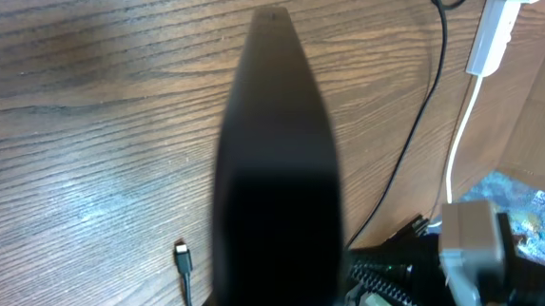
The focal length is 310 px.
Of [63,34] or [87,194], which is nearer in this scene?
[63,34]

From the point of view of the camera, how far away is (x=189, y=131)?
216 millimetres

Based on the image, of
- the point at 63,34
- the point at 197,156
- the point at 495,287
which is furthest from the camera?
the point at 197,156

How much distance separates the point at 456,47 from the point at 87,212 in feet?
1.48

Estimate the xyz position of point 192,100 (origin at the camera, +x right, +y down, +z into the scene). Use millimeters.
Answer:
(-53, -35, 207)

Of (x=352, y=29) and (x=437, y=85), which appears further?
(x=437, y=85)

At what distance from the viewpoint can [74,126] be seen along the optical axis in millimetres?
171

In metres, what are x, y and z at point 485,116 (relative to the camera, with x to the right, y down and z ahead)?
(0.415, -0.071, 0.591)

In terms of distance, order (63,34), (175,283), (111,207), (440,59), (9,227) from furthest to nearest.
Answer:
(440,59)
(111,207)
(9,227)
(63,34)
(175,283)

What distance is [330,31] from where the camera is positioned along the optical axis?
0.839 ft

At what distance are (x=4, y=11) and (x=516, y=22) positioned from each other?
0.65 metres

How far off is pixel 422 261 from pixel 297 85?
0.20 m

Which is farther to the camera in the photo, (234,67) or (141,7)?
(234,67)

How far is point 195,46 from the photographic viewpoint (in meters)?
0.19

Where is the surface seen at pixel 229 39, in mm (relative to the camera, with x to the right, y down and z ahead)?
(-28, -76, 205)

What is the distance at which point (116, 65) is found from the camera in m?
0.17

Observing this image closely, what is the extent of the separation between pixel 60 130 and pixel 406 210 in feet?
1.73

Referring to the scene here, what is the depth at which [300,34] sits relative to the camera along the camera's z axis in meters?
0.24

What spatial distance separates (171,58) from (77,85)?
0.05m

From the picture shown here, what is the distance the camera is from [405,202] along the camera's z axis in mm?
524

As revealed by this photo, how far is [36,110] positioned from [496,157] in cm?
92.2

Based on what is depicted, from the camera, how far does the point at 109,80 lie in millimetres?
172

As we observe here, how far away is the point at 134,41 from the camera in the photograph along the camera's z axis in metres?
0.17
